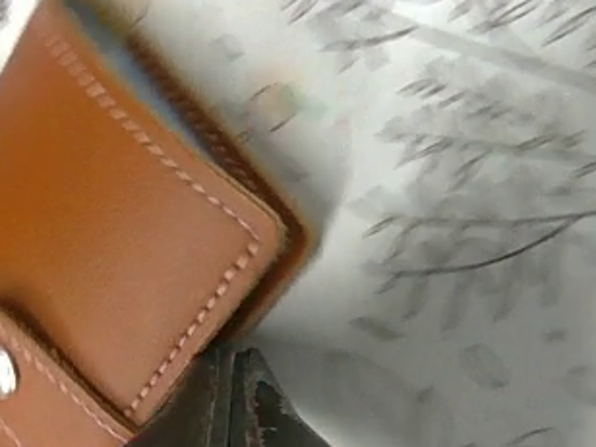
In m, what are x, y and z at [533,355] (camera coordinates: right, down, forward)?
(0.035, 0.020, 0.127)

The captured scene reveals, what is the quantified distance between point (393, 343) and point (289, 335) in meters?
0.02

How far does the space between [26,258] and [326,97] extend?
0.193 feet

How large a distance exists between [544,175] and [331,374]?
4.8 cm

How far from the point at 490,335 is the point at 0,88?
0.10 meters

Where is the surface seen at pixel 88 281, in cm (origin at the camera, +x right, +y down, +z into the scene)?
(-3.5, 1.0, 13.7)

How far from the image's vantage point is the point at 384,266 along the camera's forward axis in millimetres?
139

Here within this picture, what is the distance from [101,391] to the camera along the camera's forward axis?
0.445 ft

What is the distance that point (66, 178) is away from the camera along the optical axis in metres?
0.14

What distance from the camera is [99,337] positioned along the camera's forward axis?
136 millimetres

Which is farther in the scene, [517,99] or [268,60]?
[268,60]

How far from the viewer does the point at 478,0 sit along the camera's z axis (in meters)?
0.13

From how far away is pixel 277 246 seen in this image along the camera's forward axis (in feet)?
0.41

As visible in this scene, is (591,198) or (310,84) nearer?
(591,198)

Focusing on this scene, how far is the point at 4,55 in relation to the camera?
0.593ft

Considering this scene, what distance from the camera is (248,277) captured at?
126mm

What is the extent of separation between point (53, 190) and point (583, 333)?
0.09 m

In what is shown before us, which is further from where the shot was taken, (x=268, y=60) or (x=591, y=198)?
(x=268, y=60)

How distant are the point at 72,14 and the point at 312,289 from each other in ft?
0.21

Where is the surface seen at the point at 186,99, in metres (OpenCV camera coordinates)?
(-0.021, -0.023, 0.156)

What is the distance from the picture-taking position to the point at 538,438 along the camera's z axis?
127 millimetres
